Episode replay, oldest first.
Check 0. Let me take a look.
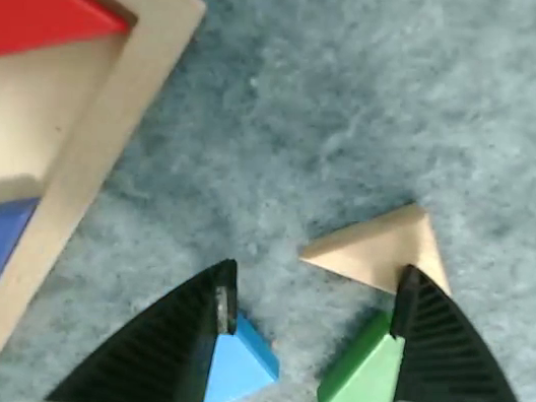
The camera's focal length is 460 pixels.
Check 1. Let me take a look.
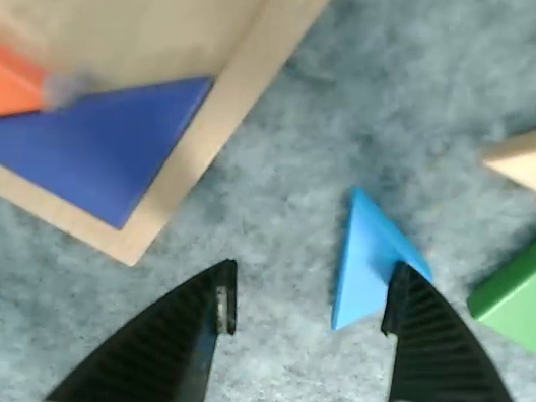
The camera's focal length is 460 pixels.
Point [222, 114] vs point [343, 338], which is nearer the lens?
Point [222, 114]

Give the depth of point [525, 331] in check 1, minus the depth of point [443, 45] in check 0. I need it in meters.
0.025m

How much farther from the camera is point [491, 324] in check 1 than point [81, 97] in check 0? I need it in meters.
0.022m

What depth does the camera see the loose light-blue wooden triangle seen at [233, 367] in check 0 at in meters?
0.132m

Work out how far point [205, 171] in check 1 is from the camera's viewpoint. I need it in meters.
0.121m

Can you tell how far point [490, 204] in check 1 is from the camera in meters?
0.120m

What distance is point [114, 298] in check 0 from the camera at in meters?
0.133m

